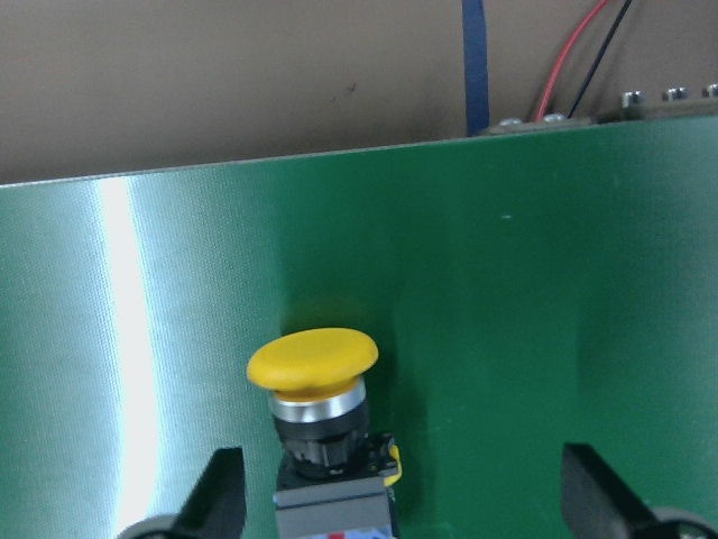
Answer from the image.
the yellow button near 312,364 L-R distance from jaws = 0.026 m to the left
